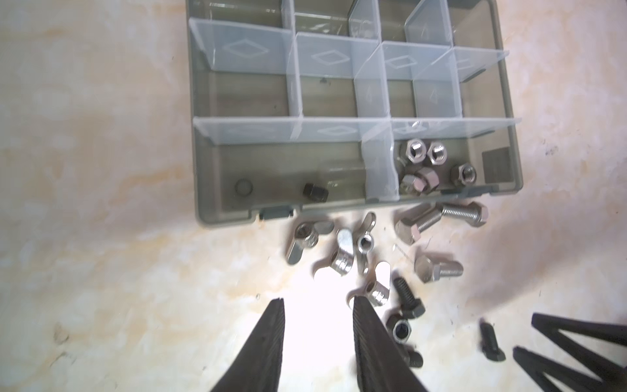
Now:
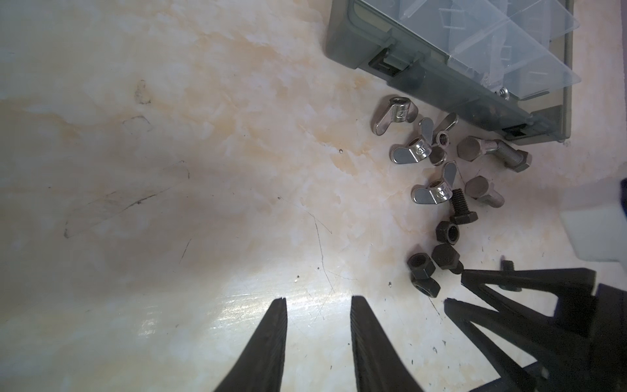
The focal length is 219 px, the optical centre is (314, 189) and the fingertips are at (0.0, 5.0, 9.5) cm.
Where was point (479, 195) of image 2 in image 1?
[426, 279]
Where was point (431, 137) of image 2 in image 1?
[351, 246]
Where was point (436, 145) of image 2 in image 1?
[359, 252]
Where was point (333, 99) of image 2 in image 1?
[239, 249]
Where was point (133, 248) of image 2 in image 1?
out of view
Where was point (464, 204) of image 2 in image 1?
[409, 294]
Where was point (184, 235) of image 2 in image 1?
out of view
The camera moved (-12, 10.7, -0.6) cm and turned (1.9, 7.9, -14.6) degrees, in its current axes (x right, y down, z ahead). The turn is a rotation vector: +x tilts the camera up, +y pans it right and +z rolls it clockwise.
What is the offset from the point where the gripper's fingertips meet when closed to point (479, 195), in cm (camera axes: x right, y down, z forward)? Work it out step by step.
Match in image 1: (426, 279)
Lens distortion: small
With the camera's turn undone = (426, 279) rotated by (-1.9, -7.9, 14.6) degrees = (366, 304)
Disparity in x = 366 − 479 = -113 px
Pixels from centre = 366 − 314 = 52 px
Depth = (focal length × move right − pixels from centre × move ahead) / disparity = (219 × (-12) − 52 × (-0.6)) / (-113) = (-2628 − (-31.2)) / (-113) = -2596.8 / (-113) = 23.0 cm
Right of the camera = (x − centre x) × depth / focal length = (479 − 314) × 23.0 / 219 = 17.3 cm
Down from the camera = (y − centre y) × depth / focal length = (195 − 189) × 23.0 / 219 = 0.6 cm
Offset = (right, down, depth) − fingertips = (17.3, 0.6, 23.0) − (0.0, 5.0, 9.5) = (17.3, -4.4, 13.5) cm
If I closed now, would that point be between the fingertips? no
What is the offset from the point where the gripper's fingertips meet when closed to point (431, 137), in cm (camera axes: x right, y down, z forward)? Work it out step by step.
Match in image 1: (351, 246)
Lens distortion: small
With the camera's turn undone = (351, 246) rotated by (-1.9, -7.9, 14.6) degrees = (305, 257)
Disparity in x = 305 − 431 = -126 px
Pixels from centre = 305 − 314 = -9 px
Depth = (focal length × move right − pixels from centre × move ahead) / disparity = (219 × (-12) − (-9) × (-0.6)) / (-126) = (-2628 − 5.4) / (-126) = -2633.4 / (-126) = 20.9 cm
Right of the camera ≈ 11.1 cm
Down from the camera ≈ -4.7 cm
Offset = (right, down, depth) − fingertips = (11.1, -4.7, 20.9) − (0.0, 5.0, 9.5) = (11.1, -9.7, 11.4) cm
If I closed now, would that point be between the fingertips? no
